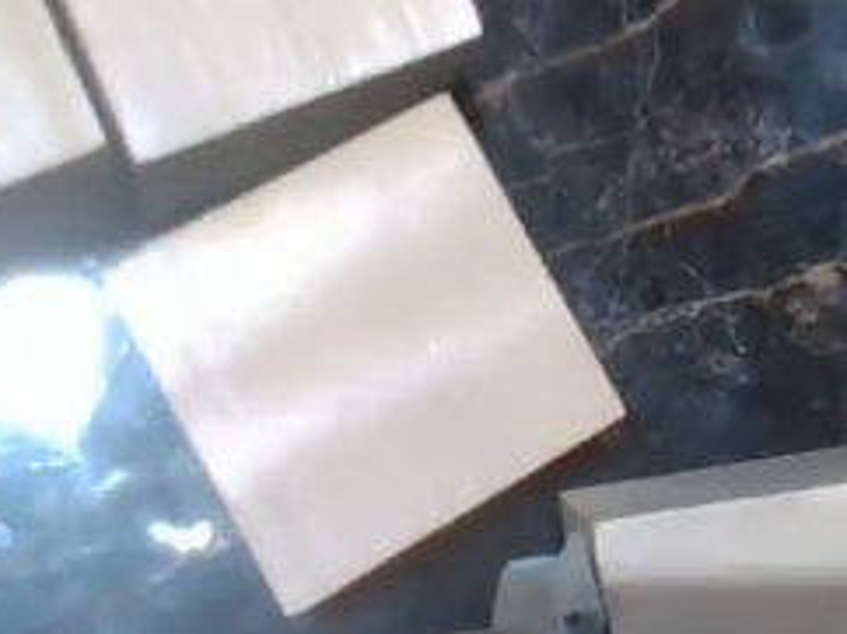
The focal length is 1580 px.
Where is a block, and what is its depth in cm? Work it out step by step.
Position in the image: (348, 317)
Edges: (195, 444), (535, 256)
Size in the image = sqrt((535 - 195)**2 + (444 - 256)**2) = 389 px
Real size ~ 5.9 cm
Depth = focal length * real size / size in the image = 1580 * 5.9 / 389 = 24.0 cm
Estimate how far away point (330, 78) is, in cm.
24.7
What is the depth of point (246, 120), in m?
0.244
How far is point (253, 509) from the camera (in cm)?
23.4
